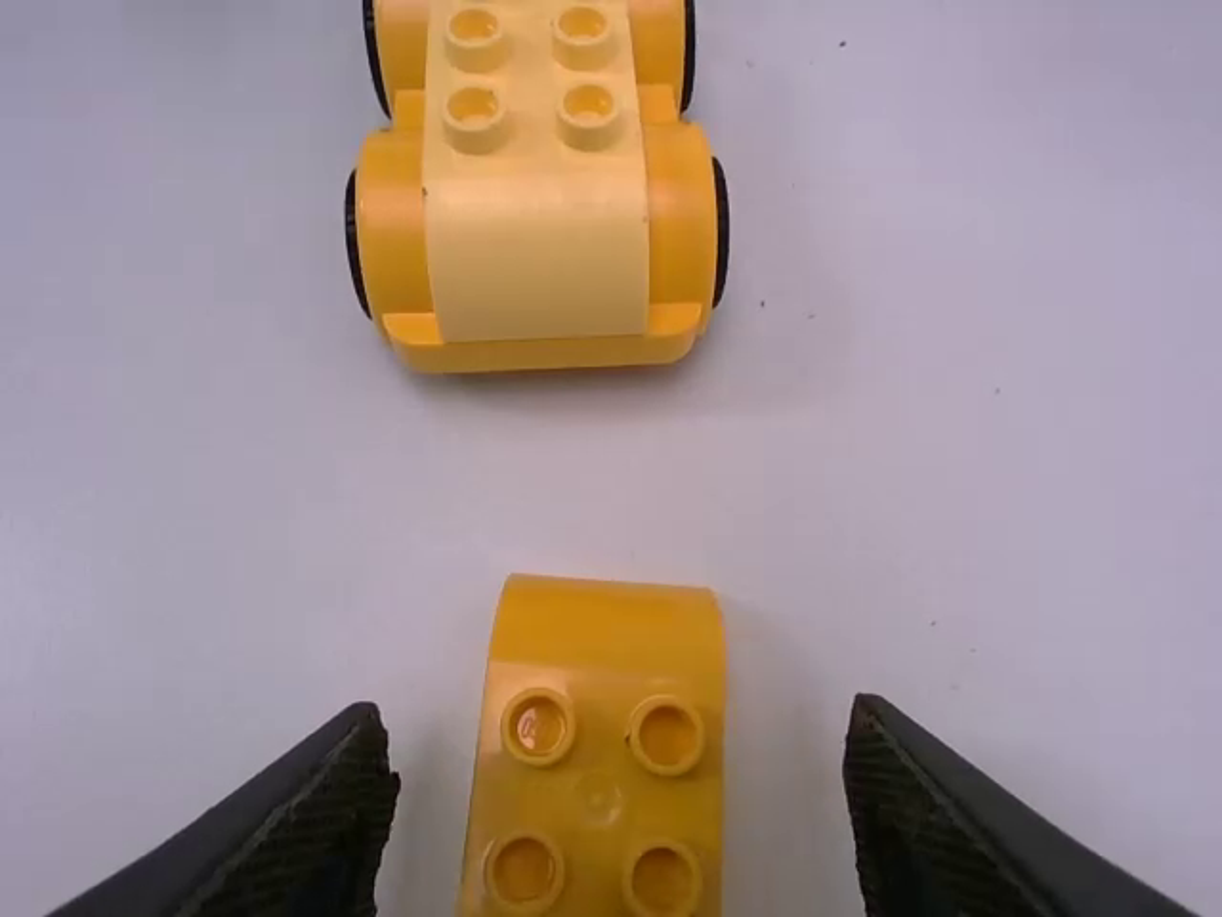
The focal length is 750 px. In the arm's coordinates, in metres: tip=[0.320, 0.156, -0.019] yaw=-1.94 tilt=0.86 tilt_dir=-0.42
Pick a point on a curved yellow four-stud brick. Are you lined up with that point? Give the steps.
Curved yellow four-stud brick: pixel (598, 801)
Spot straight below the gripper: (618, 741)
Offset right in the image ≈ -0.003 m
Offset up in the image ≈ -0.006 m
Image right, in the arm's axes = (cos(yaw), sin(yaw)) = (cos(-1.94), sin(-1.94)) = (-0.361, -0.933)
Image up, in the arm's axes = (-sin(yaw), cos(yaw)) = (0.933, -0.361)
Move = offset right × image right + offset up × image up = -0.003 × (-0.361, -0.933) + (-0.006) × (0.933, -0.361) = (-0.005, 0.005) m
Goal = tip + move = (0.320, 0.156) + (-0.005, 0.005) = (0.315, 0.161) m
Length of the move = √((-0.005)² + 0.005²) = 0.007 m
Lined up (within 0.02 m)? 0.007 < 0.02, so yes
